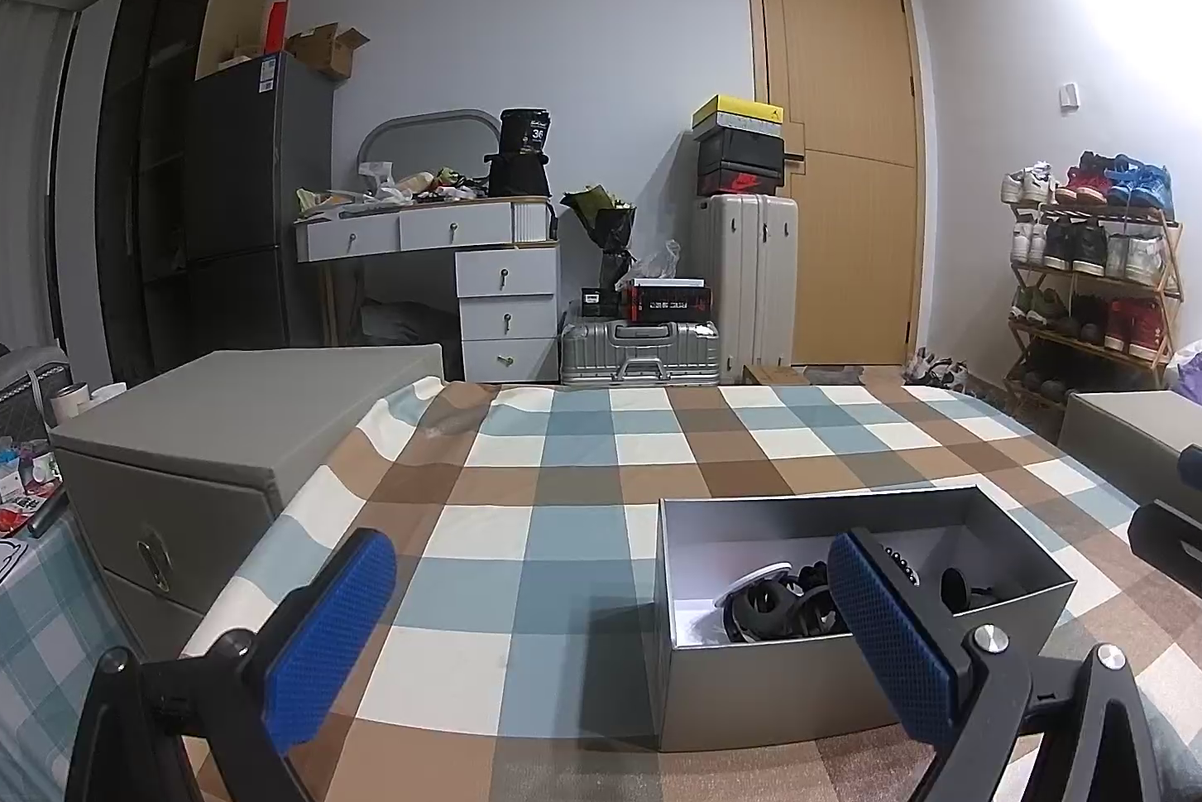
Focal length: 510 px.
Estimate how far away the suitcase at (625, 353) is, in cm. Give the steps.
Real span ≈ 46.9 cm
Opposite edges: (560, 352), (718, 356)
Span in the image = √((718 - 560)² + (356 - 352)²) = 158 px
Depth = focal length × real span / span in the image = 510 × 46.9 / 158 = 151.4 cm
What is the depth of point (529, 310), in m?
1.681
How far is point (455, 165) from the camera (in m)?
1.858
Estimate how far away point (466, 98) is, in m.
1.830
